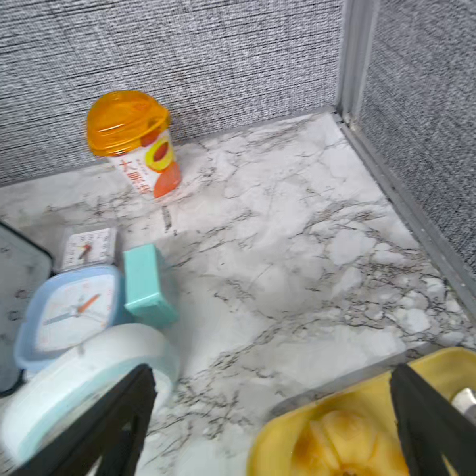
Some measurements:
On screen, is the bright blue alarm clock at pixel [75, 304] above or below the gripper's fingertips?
above
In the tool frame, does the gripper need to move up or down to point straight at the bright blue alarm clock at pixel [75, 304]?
down
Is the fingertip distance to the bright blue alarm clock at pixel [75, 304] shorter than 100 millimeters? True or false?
false
